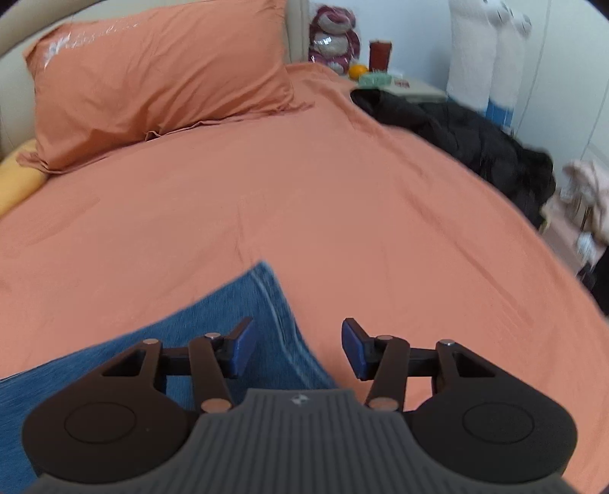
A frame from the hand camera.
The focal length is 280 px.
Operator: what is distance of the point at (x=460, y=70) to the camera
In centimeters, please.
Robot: 70.2 cm
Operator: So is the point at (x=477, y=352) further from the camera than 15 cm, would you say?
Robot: yes
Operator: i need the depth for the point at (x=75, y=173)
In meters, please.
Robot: 0.402 m
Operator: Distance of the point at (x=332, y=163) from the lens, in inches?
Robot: 15.6 in
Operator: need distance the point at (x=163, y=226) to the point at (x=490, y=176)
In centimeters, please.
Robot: 66.2 cm
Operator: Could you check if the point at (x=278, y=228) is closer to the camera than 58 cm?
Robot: yes
